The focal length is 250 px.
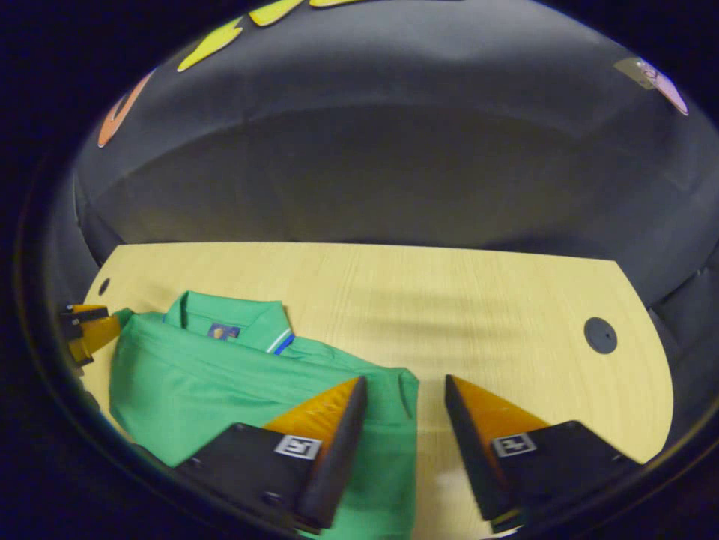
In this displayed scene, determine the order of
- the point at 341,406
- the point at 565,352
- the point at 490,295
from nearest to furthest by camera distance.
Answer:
the point at 341,406 → the point at 565,352 → the point at 490,295

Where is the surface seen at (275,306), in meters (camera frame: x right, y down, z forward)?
(-0.083, 0.039, 0.224)

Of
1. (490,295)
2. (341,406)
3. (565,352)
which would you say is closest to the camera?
(341,406)

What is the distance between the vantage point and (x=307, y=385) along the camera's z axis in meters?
0.170

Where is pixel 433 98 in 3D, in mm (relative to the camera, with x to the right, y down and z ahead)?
(54, -169, 151)

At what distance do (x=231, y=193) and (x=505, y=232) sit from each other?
1.140 ft

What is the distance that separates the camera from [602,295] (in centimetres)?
19.1

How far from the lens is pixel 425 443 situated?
0.410 ft

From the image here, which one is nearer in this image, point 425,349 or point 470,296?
point 425,349

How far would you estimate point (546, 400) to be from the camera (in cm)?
12.5

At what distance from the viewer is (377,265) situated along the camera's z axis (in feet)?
0.899

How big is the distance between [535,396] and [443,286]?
157mm

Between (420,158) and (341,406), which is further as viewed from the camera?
(420,158)

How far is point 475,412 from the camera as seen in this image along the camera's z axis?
8.6 cm

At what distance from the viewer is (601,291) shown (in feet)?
0.647

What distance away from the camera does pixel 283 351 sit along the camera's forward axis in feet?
0.642

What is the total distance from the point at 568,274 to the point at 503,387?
0.683 feet

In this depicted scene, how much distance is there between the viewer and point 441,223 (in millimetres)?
263

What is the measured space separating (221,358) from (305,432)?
0.505 ft

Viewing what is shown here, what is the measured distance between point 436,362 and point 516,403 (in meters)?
0.080

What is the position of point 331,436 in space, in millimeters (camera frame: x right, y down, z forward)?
(-15, 76, 76)

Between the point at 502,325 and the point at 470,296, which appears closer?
the point at 502,325

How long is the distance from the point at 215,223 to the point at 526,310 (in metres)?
0.420
